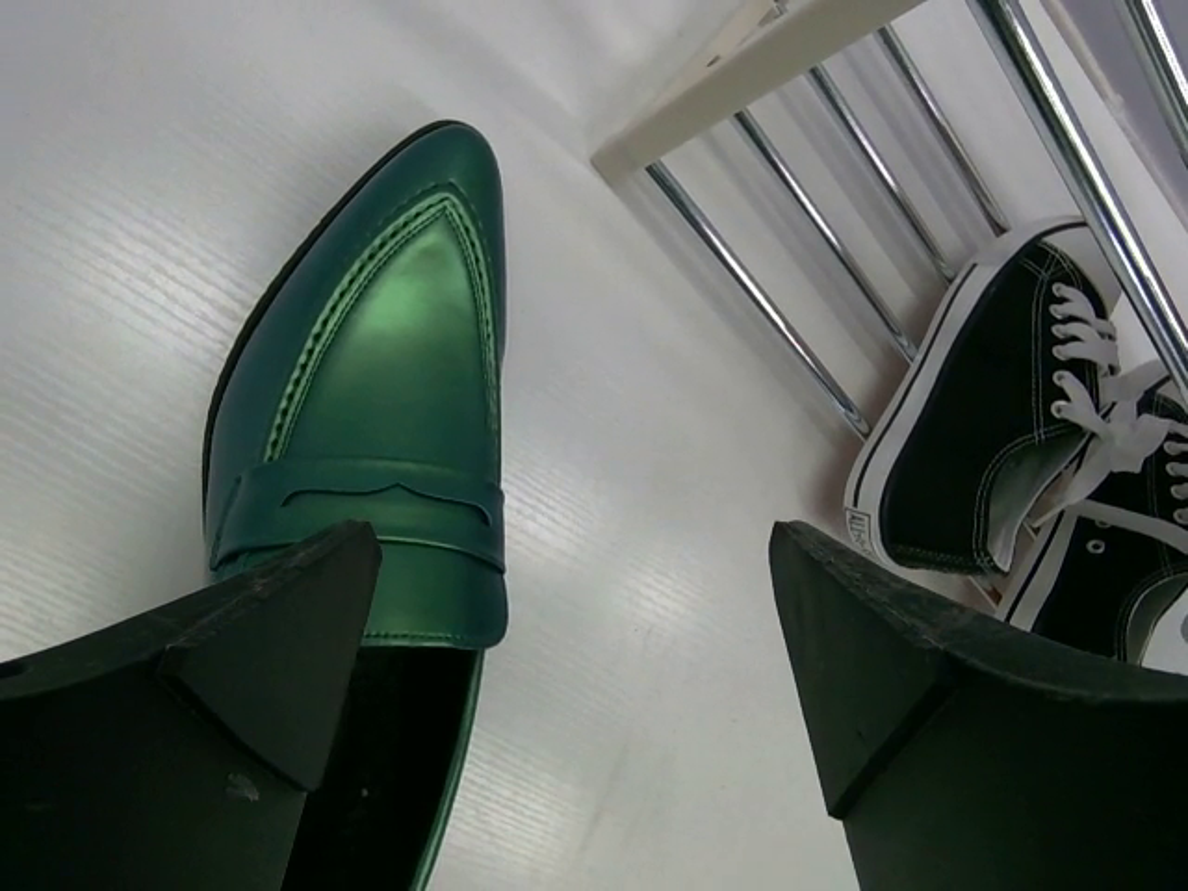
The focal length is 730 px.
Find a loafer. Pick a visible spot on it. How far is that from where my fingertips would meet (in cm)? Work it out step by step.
Where the fingertips would meet: pixel (570, 535), depth ≈ 14.9 cm
Loafer: pixel (357, 403), depth ≈ 24.2 cm
Forward = object depth − fingertip depth = 24.2 − 14.9 = 9.3 cm
Right of the fingertips ≈ -7.5 cm
Down from the fingertips ≈ -3.4 cm
Total distance = √(forward² + right² + down²) = √(9.3² + (-7.5)² + (-3.4)²) = 12.4 cm
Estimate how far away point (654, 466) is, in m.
0.362
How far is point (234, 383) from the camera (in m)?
0.253
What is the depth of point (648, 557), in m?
0.362
